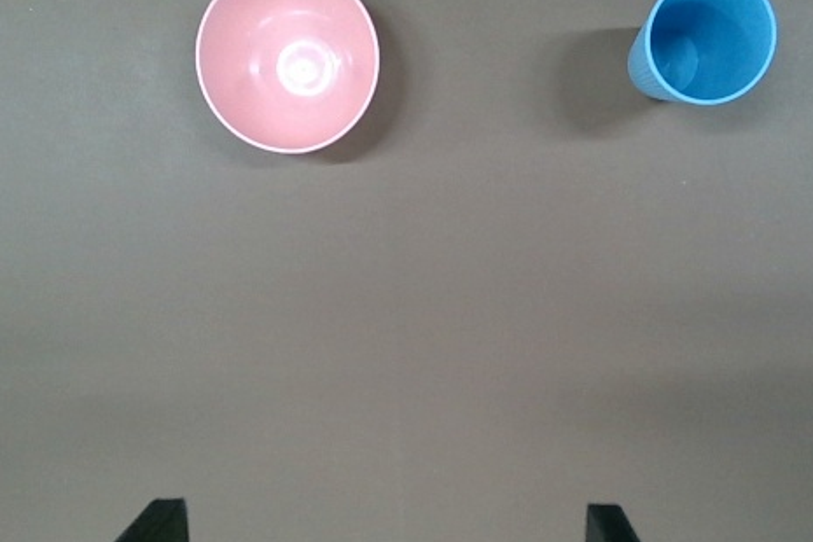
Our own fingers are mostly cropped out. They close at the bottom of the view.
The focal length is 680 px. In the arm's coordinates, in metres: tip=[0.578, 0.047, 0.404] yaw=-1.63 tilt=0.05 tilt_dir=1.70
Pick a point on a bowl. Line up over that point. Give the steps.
Bowl: at (287, 46)
Spot straight below the gripper: (445, 282)
Offset right in the image ≈ -0.122 m
Offset up in the image ≈ 0.190 m
Image right, in the arm's axes = (cos(yaw), sin(yaw)) = (cos(-1.63), sin(-1.63)) = (-0.059, -0.998)
Image up, in the arm's axes = (-sin(yaw), cos(yaw)) = (0.998, -0.059)
Move = offset right × image right + offset up × image up = -0.122 × (-0.059, -0.998) + 0.190 × (0.998, -0.059) = (0.197, 0.111) m
Goal = tip + move = (0.578, 0.047) + (0.197, 0.111) = (0.775, 0.158) m
Distance to move = √(0.197² + 0.111²) = 0.226 m
Lined up already (within 0.02 m)? 0.226 ≥ 0.02, so no
